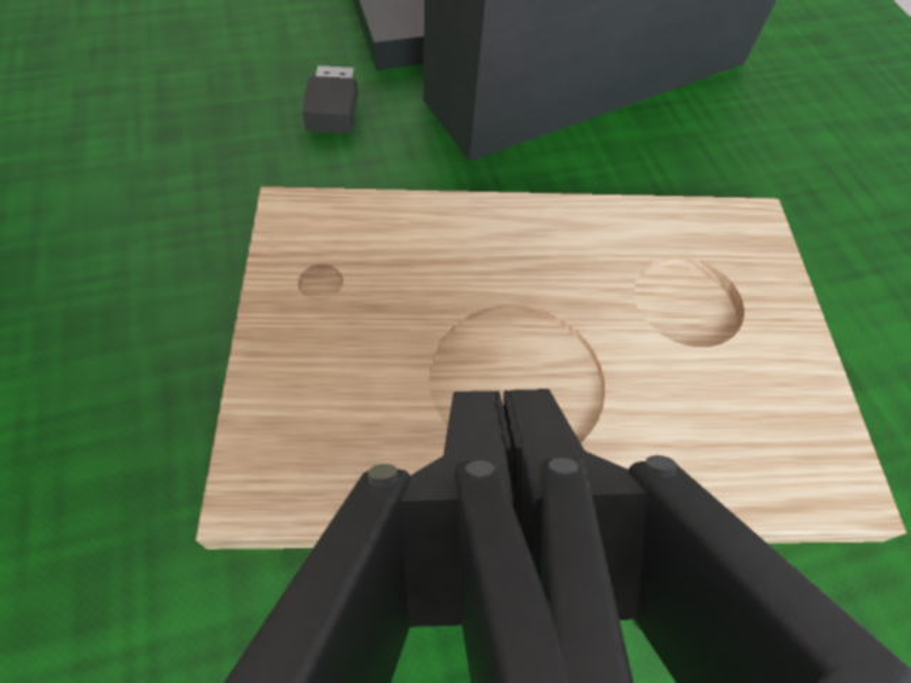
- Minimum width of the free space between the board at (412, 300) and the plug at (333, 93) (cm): 4 cm
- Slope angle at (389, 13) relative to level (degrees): 0 degrees
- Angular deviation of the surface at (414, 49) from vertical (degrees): 0 degrees
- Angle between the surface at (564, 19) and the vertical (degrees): 0 degrees
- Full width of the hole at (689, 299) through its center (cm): 3 cm
